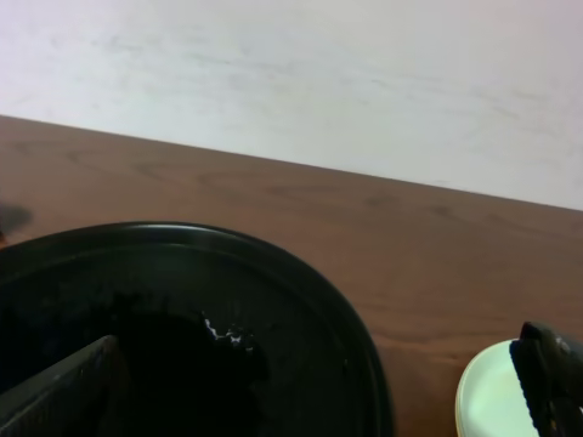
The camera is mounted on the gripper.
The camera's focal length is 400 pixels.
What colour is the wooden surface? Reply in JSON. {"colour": "brown"}
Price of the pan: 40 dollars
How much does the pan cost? 40 dollars
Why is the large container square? It isn't square; the large container has a rounded rim.
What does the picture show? A large round black container or pan and a small pale round item sit on a brown wooden surface in front of a whitish wall, with dark gripper parts at the edges.
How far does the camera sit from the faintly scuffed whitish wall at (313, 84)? 56.2 cm
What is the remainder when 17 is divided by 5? The remainder is 2.
